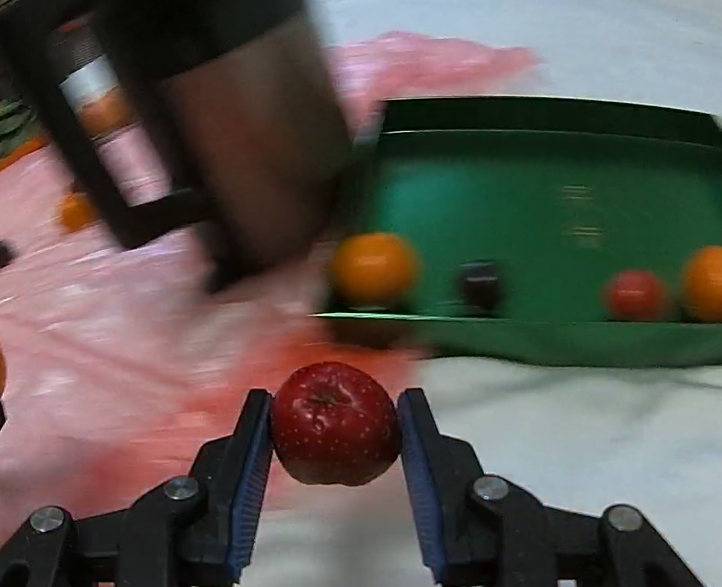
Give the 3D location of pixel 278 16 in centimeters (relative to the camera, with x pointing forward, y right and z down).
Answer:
(19.3, -3.9, -13.6)

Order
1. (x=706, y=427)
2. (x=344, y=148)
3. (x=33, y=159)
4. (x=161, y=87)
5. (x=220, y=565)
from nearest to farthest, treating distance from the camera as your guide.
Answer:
(x=220, y=565)
(x=706, y=427)
(x=161, y=87)
(x=344, y=148)
(x=33, y=159)

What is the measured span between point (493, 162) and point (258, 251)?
0.181 meters

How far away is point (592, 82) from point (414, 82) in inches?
7.84

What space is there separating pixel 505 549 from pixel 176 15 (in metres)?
0.221

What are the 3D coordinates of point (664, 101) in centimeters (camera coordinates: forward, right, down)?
(34.5, 30.0, -18.4)

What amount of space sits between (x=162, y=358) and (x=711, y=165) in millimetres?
425

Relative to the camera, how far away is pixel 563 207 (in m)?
0.276

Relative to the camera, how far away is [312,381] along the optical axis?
4.15 inches

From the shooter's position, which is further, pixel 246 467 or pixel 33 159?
pixel 33 159

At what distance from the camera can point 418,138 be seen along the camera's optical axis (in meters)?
0.353

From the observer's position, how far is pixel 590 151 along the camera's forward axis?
12.29 inches

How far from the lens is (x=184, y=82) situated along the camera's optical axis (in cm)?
19.2

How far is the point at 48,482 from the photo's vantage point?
169 millimetres

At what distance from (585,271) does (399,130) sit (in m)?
0.198

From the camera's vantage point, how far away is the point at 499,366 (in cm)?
20.7

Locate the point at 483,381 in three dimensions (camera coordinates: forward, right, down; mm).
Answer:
(202, 56, 40)

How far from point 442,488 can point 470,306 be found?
6.32 inches

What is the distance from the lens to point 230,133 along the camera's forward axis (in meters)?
0.219

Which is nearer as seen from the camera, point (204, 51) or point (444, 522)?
point (444, 522)

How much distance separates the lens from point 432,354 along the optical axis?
0.215 m

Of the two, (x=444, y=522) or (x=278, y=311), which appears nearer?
(x=444, y=522)

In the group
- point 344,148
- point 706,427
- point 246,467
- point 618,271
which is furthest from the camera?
point 344,148
